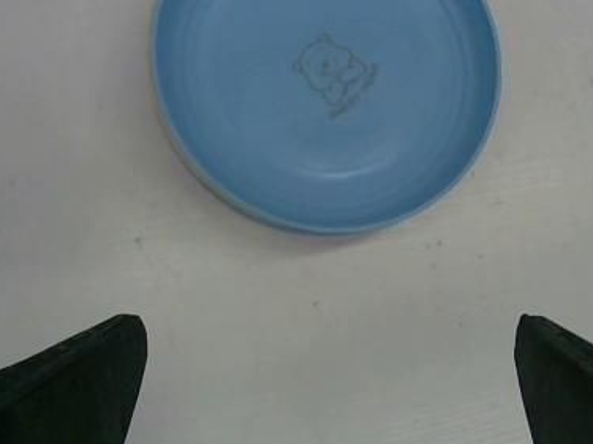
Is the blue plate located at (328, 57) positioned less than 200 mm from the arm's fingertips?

No

